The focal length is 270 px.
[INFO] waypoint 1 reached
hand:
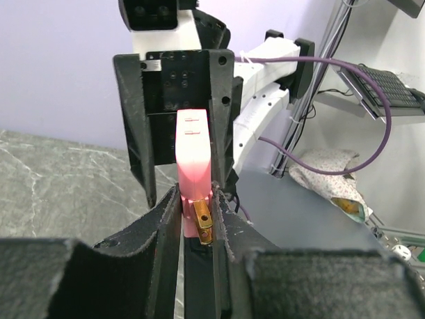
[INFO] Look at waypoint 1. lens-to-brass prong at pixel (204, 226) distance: 5 in.
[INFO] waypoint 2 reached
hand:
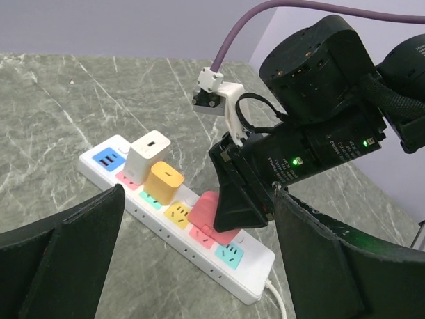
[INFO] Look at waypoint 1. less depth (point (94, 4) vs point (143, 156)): Point (143, 156).
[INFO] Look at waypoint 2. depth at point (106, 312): 11 in.
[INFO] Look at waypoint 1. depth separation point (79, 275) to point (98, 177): 24 in.
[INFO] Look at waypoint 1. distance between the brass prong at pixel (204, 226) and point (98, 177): 22 in.
